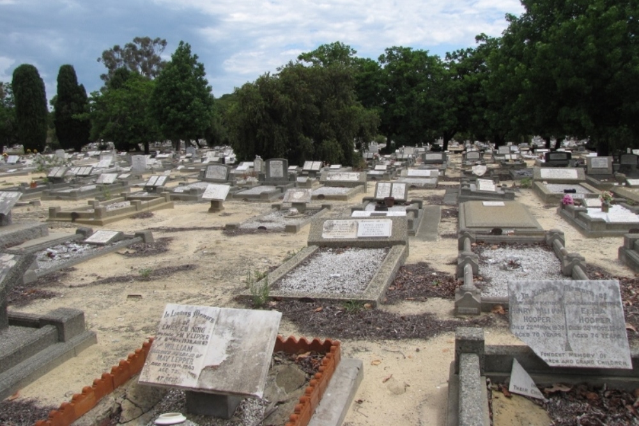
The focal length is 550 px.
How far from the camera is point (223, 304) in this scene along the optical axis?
7.36m

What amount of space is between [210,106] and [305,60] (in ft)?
32.0

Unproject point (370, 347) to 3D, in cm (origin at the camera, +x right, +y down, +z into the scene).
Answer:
(54, 140, 573)

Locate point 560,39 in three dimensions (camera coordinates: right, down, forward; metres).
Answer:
(9.87, -7.08, 22.47)

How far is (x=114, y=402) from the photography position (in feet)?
14.6

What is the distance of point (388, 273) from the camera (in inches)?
312

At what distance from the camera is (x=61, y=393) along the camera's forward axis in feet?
16.5

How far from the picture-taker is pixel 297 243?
11.7 meters

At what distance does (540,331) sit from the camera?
4.52 metres

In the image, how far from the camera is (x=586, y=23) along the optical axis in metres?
21.7

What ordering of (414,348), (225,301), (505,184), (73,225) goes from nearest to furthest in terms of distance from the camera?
(414,348)
(225,301)
(73,225)
(505,184)

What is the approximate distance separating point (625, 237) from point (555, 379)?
5.94 m

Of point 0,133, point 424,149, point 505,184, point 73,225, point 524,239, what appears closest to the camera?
point 524,239

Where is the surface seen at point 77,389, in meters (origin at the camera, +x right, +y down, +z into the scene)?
(-2.24, 1.64, 5.08)

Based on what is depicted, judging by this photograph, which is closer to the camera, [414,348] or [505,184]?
[414,348]

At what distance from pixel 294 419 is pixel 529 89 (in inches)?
902

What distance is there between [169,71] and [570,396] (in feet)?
142

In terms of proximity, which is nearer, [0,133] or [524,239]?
[524,239]

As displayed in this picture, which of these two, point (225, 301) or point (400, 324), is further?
point (225, 301)

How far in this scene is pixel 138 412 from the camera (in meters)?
4.32

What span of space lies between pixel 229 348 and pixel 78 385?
6.58ft

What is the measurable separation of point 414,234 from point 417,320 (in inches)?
227

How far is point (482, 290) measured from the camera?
24.4 ft
